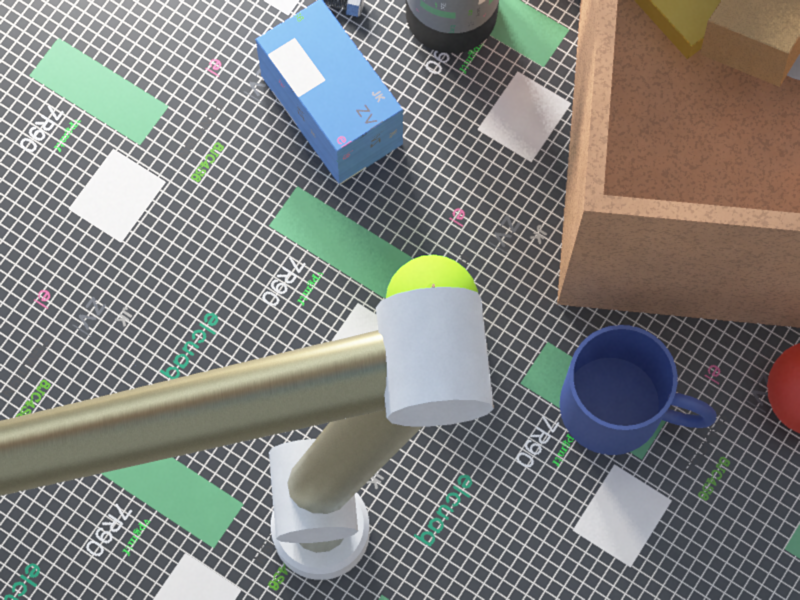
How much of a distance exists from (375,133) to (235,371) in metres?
0.49

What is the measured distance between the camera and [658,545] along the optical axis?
4.831ft

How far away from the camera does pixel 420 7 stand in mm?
1531

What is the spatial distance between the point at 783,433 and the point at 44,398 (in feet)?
1.87

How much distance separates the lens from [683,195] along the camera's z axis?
5.091 feet

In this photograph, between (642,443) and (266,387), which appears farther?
(642,443)

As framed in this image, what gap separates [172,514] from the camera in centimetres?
147.8

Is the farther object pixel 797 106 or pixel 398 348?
pixel 797 106

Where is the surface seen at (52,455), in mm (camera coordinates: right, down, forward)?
(-194, 87, 1088)

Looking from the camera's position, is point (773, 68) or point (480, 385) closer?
point (480, 385)

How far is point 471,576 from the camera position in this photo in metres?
1.47

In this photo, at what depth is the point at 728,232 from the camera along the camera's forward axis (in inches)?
52.39

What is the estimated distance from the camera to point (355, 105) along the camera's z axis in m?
1.50

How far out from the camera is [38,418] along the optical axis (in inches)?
43.25

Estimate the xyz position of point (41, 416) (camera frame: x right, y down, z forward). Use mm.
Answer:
(-203, 66, 1100)

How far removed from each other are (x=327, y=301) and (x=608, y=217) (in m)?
0.29

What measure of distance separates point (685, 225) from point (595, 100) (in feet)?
0.35
